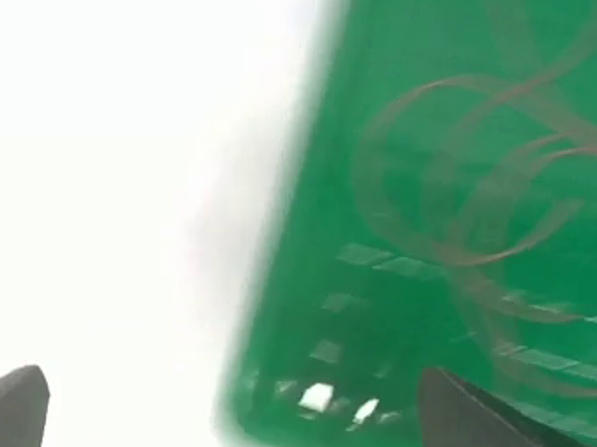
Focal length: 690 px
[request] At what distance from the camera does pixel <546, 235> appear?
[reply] 14.2 in.
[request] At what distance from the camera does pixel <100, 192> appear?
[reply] 16.4 in.
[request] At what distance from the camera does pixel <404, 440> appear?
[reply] 13.9 in.
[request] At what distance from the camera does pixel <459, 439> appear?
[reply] 4.9 in.
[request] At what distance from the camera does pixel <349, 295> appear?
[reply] 14.6 in.
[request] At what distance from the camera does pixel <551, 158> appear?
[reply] 14.4 in.
